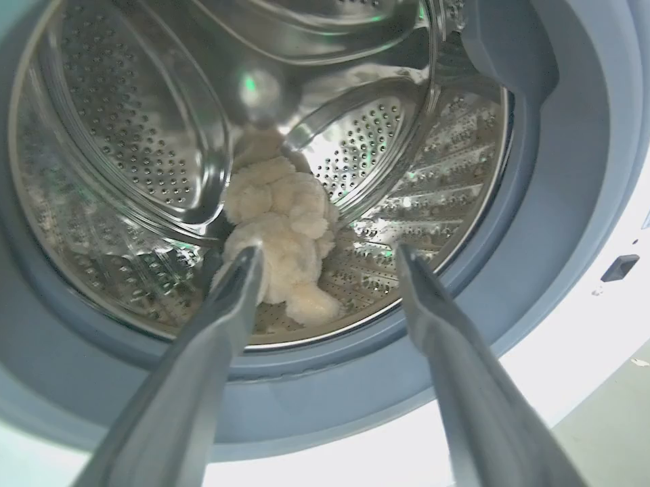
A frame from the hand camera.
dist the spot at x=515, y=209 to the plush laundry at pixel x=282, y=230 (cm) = 29.7
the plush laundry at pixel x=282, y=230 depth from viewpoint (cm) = 46.0
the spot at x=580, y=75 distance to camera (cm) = 13.8
